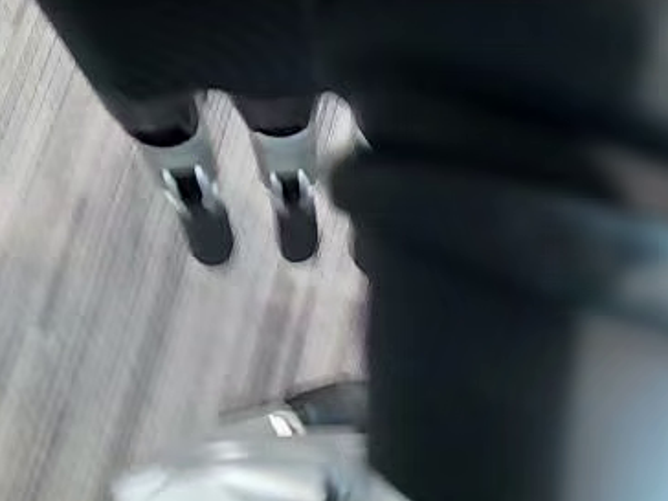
In this image, the depth of the spot at pixel 200,358 is roughly 567mm.
Measured in 3D, the distance from the spot at pixel 164,281 to the spot at pixel 298,52 is 533mm.
The spot at pixel 147,215 lies at roughly 589mm from the camera.
Of the spot at pixel 378,131 and the spot at pixel 221,406, the one sitting further away is the spot at pixel 221,406.
Comparing the spot at pixel 164,281 with the spot at pixel 400,140, the nearer to the camera is the spot at pixel 400,140.
From the look of it, the spot at pixel 298,52 is 78mm from the camera.
